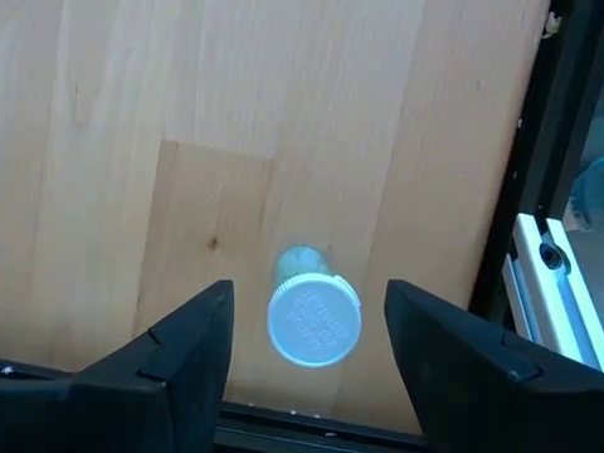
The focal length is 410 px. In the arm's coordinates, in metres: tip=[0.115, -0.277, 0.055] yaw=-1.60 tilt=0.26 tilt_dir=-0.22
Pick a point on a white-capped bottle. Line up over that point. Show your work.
White-capped bottle: at (313, 318)
Spot straight below the gripper: (304, 293)
Offset right in the picture ≈ 0.002 m
Offset up in the picture ≈ -0.007 m
Picture right, in the arm's axes = (cos(yaw), sin(yaw)) = (cos(-1.60), sin(-1.60)) = (-0.029, -1.000)
Picture up, in the arm's axes = (-sin(yaw), cos(yaw)) = (1.000, -0.029)
Move = offset right × picture right + offset up × picture up = 0.002 × (-0.029, -1.000) + (-0.007) × (1.000, -0.029) = (-0.007, -0.002) m
Target = tip + move = (0.115, -0.277) + (-0.007, -0.002) = (0.108, -0.279) m
Length of the move = √((-0.007)² + (-0.002)²) = 0.007 m
Lined up to begin with (within 0.02 m)? 0.007 < 0.02, so yes
